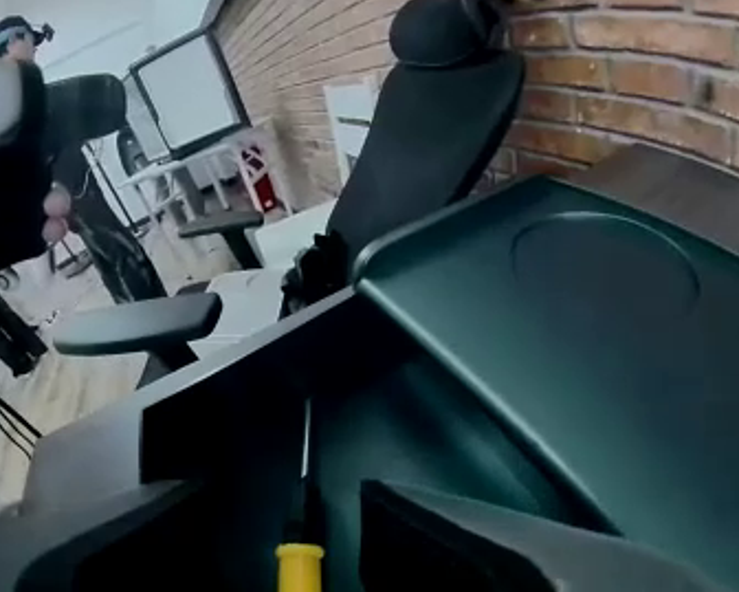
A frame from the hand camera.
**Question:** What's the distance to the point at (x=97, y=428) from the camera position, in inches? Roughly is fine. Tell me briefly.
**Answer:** The estimated depth of the point at (x=97, y=428) from the camera is 7 inches.

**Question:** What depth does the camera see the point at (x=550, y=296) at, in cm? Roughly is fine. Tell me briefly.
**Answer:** The z-distance from the camera to the point at (x=550, y=296) is 13 centimetres.

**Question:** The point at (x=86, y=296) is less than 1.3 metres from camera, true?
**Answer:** no

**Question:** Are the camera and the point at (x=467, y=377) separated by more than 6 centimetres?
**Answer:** yes

